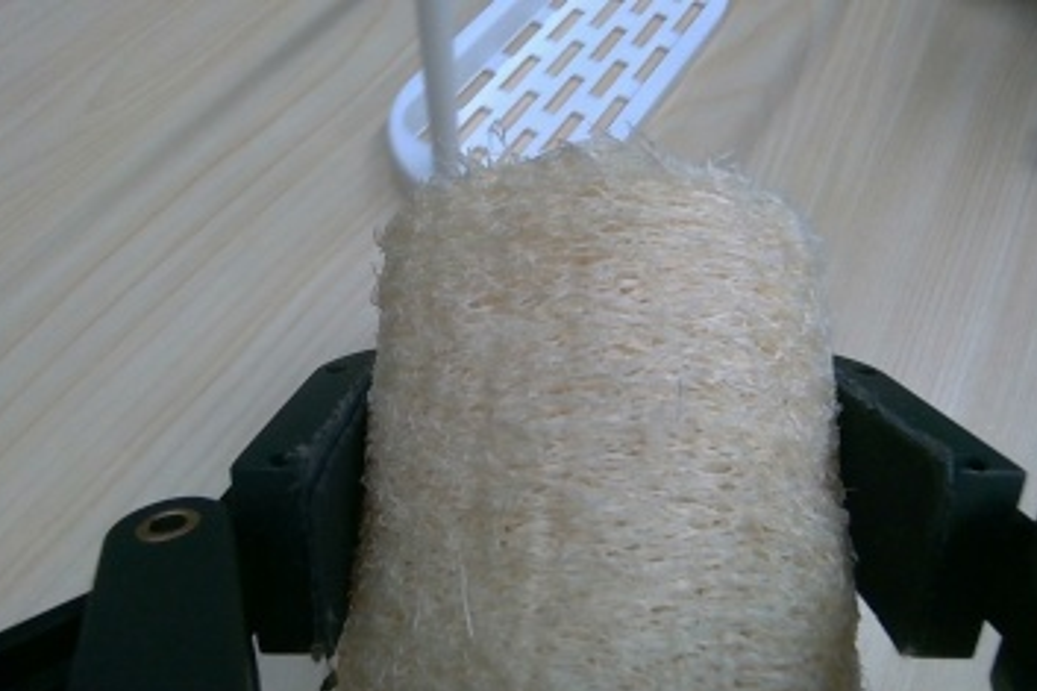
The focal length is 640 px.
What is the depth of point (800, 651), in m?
0.063
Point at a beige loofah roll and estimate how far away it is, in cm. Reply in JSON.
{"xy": [606, 560], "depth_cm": 6.1}
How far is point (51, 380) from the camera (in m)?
0.170
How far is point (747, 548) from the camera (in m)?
0.064
